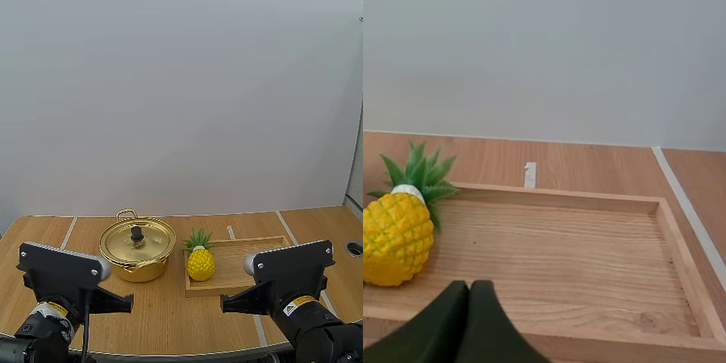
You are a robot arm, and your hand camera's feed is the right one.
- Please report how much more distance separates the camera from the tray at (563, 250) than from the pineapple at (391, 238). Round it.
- 8 centimetres more distance.
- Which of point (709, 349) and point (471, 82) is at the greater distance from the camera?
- Point (471, 82) sits farther back.
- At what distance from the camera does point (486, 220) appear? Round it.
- Maybe 32 centimetres.
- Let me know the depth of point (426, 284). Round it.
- Approximately 26 centimetres.
